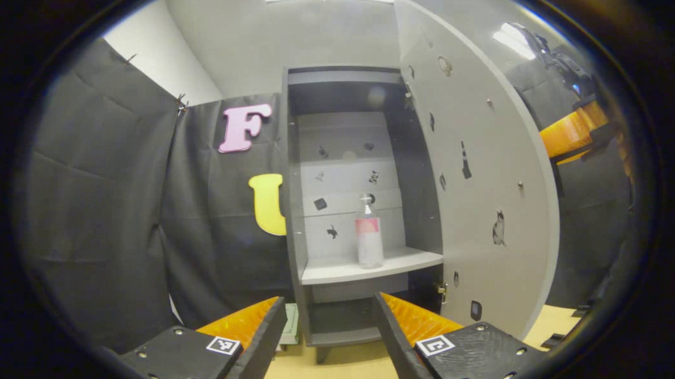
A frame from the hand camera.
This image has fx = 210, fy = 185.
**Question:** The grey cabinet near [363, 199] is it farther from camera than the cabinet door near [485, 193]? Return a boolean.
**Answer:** true

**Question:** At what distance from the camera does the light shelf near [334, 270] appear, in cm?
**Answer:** 51.8 cm

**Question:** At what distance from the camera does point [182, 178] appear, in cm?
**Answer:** 87.3 cm

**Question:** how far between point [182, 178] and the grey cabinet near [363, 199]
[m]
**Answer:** 0.971 m

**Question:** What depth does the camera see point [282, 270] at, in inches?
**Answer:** 33.1 in

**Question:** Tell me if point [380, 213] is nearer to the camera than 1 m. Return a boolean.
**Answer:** true

